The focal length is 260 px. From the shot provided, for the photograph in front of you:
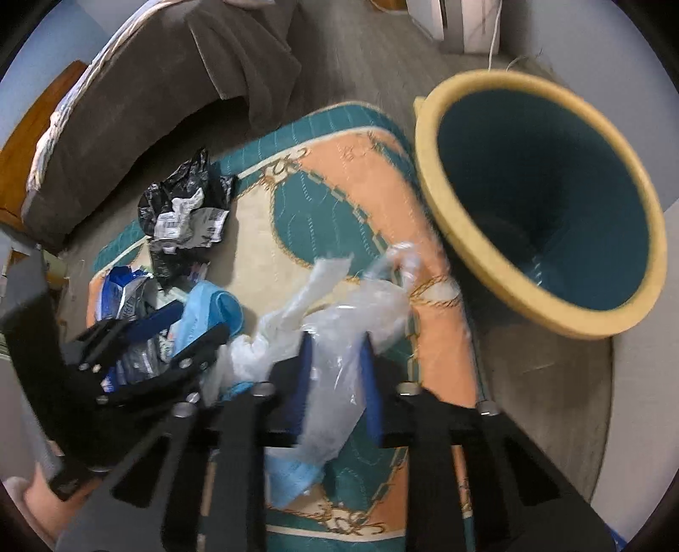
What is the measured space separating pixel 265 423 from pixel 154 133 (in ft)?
2.919

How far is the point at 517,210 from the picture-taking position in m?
0.327

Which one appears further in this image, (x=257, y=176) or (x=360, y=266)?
(x=257, y=176)

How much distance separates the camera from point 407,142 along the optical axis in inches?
10.03

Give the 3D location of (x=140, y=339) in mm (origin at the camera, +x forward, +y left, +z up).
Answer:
(158, 152, -48)

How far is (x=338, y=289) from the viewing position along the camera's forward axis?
17.5 centimetres

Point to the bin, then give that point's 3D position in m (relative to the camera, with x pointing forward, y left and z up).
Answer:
[463,238], at (0.135, -0.072, 0.023)

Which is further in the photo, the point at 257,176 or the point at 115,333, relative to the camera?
the point at 257,176

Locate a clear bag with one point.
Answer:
[340, 340]

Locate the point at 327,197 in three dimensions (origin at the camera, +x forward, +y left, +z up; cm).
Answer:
(20.3, 0.7, 6.5)

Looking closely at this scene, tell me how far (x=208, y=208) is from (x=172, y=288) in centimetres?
8.3

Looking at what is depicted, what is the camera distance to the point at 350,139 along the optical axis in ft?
0.698

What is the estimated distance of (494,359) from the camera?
33.2cm

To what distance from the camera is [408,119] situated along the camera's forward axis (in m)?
0.500

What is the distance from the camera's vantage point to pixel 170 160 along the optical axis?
751 millimetres

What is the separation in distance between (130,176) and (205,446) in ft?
4.266

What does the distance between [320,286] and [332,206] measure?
0.072 metres

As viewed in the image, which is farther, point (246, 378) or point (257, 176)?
point (257, 176)

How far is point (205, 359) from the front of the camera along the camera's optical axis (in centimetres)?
14.8
